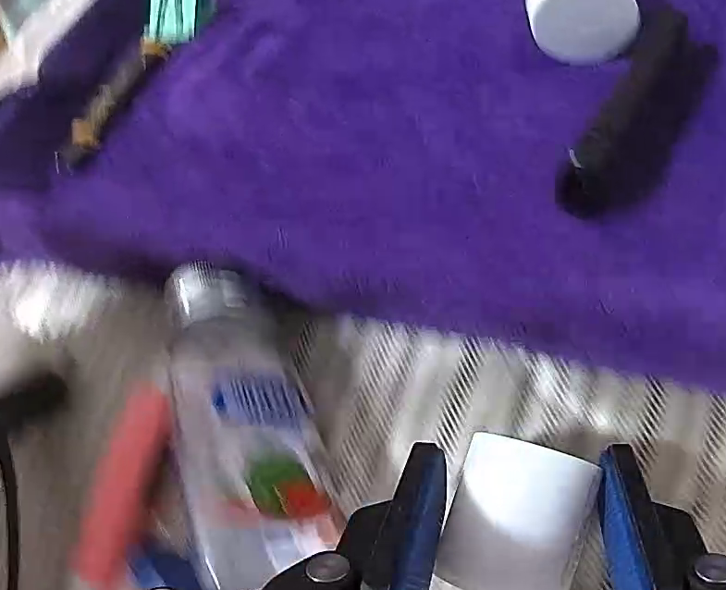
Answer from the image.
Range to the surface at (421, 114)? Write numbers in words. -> One hundred eighty-three millimetres.
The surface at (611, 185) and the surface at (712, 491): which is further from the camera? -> The surface at (611, 185).
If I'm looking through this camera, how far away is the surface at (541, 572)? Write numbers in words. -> Ninety-three millimetres.
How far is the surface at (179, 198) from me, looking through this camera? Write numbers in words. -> Two hundred five millimetres.
